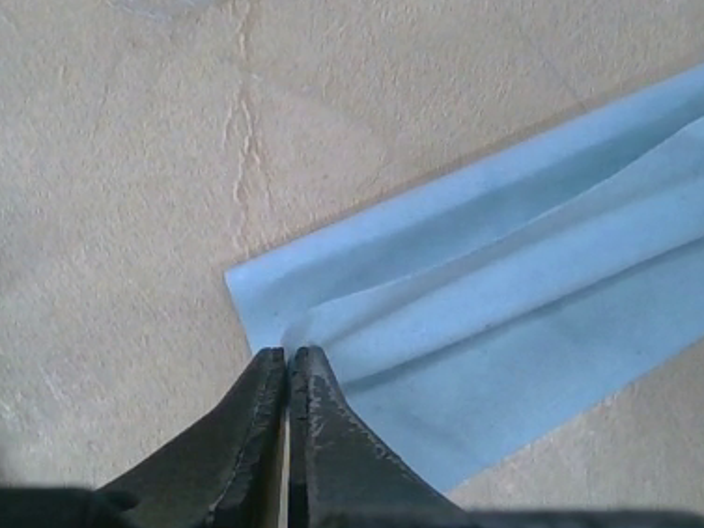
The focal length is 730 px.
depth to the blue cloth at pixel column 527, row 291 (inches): 7
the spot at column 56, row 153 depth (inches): 6
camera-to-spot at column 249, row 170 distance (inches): 7
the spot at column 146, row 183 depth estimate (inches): 7
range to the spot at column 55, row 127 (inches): 6
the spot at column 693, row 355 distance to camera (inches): 7
